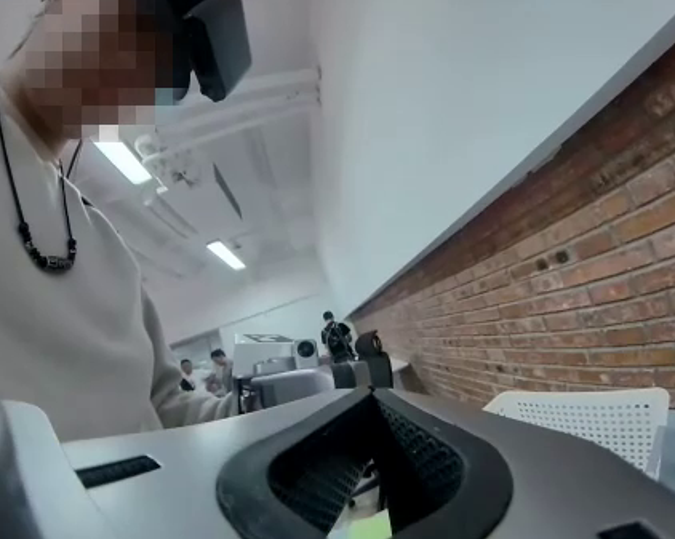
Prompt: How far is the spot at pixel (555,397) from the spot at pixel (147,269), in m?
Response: Estimated: 5.423 m.

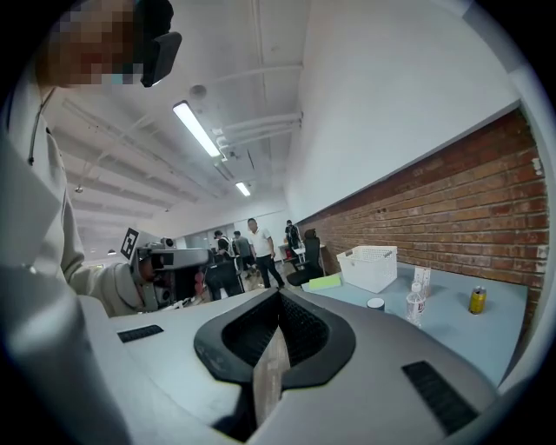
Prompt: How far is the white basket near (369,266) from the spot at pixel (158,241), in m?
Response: Estimated: 0.870 m.

